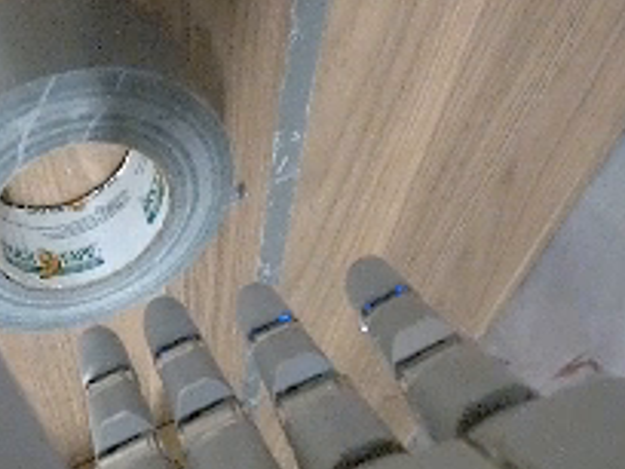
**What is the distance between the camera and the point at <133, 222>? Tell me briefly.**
The point at <133, 222> has a depth from the camera of 30.5cm.

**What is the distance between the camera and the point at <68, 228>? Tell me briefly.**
The point at <68, 228> has a depth from the camera of 30.9cm.

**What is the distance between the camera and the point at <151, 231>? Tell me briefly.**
The point at <151, 231> has a depth from the camera of 29.8cm.

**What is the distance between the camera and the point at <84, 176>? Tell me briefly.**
The point at <84, 176> has a depth from the camera of 31.5cm.

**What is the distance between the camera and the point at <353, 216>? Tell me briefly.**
The point at <353, 216> has a depth from the camera of 44.7cm.

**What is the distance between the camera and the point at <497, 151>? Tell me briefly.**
The point at <497, 151> has a depth from the camera of 47.2cm.

